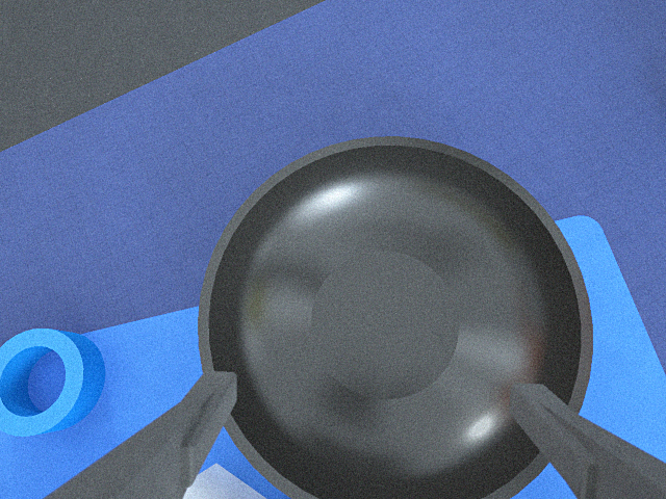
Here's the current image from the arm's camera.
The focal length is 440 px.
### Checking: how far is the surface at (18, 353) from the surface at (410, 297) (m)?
0.194

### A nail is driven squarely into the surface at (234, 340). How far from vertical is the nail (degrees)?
54

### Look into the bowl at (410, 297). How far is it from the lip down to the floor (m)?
0.042

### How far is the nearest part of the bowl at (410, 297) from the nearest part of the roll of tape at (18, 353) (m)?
0.067

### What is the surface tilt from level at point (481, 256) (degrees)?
33

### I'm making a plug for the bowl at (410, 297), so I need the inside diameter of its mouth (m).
0.153

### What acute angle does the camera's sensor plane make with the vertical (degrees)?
74

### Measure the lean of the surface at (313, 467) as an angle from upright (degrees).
34

